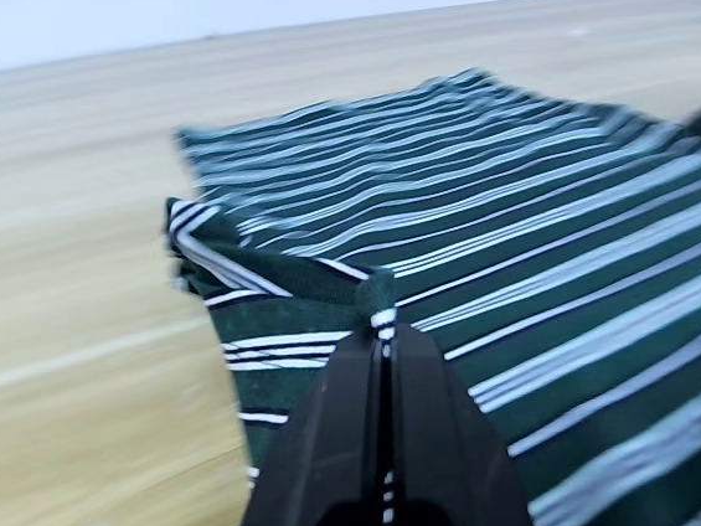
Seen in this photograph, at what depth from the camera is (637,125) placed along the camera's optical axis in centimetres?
27.0

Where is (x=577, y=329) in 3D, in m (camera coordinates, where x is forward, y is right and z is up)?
(0.127, 0.081, -0.024)

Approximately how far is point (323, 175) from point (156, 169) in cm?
12.4

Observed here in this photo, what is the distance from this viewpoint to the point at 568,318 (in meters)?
0.131

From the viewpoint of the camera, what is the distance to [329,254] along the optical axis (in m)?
0.177

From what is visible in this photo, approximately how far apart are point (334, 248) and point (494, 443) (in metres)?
0.134

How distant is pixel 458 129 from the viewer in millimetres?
297

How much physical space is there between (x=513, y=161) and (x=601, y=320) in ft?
0.481

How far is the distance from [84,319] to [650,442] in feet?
0.696

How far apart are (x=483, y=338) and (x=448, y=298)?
0.074ft

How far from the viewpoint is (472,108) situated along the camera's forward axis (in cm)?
33.1

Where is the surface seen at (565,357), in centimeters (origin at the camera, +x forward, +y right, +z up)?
(11.8, 7.1, -3.1)

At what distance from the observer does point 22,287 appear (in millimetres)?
190

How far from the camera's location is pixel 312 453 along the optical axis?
0.191ft

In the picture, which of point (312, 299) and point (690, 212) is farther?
point (690, 212)

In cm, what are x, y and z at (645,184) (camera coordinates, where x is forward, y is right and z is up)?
(20.4, 16.5, 4.4)

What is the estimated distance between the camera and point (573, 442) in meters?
0.097

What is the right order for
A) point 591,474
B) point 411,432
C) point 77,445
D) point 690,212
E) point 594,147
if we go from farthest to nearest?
1. point 594,147
2. point 690,212
3. point 77,445
4. point 591,474
5. point 411,432

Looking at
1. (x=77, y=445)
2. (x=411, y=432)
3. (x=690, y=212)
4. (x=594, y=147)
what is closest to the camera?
(x=411, y=432)

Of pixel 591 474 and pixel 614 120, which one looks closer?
pixel 591 474

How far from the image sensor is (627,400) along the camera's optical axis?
0.104 m

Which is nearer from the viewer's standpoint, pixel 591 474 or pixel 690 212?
pixel 591 474

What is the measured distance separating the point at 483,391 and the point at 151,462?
0.347 ft
